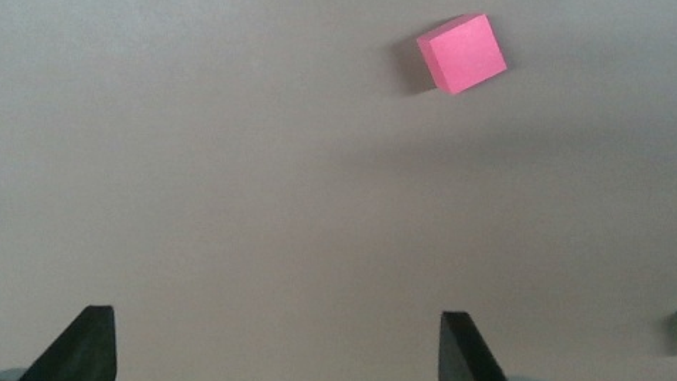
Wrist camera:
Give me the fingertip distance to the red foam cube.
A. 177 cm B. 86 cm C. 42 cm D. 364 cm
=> C
